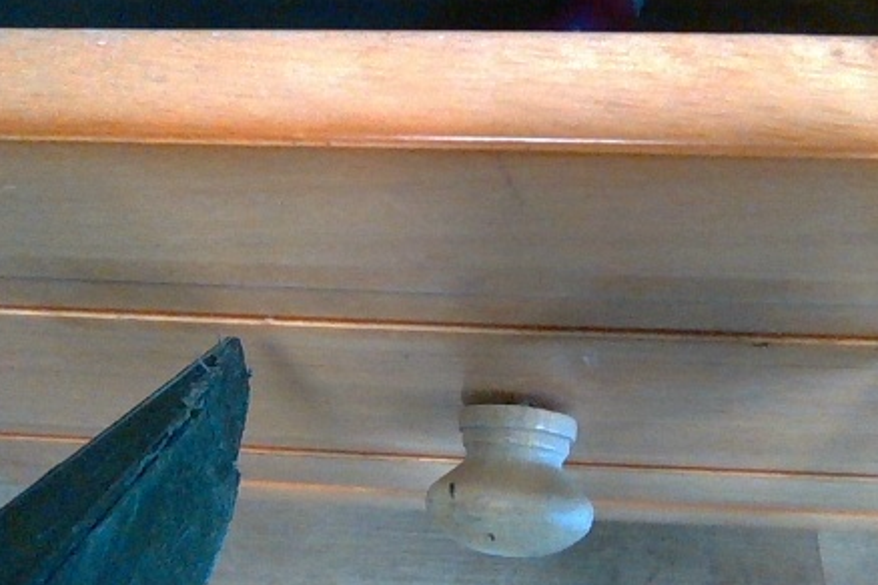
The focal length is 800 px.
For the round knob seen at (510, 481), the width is two centimetres.
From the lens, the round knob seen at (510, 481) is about twelve centimetres away.
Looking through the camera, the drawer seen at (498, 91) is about seven centimetres away.
